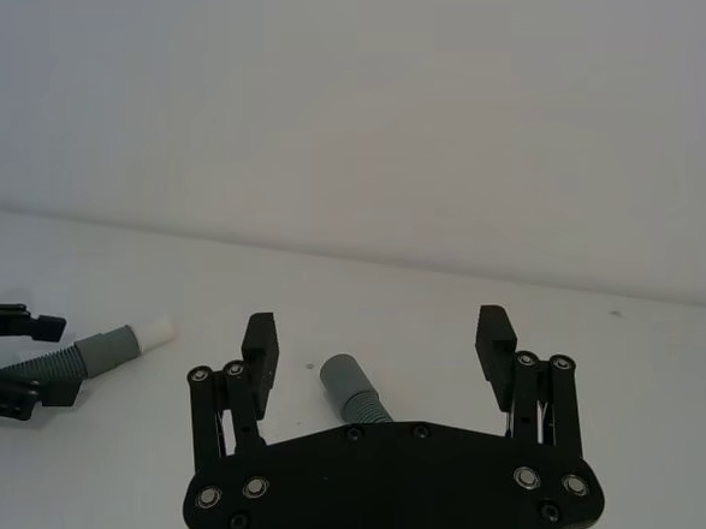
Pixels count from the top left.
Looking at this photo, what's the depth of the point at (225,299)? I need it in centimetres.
41.2
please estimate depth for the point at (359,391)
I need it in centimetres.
27.3
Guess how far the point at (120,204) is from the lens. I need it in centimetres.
51.3
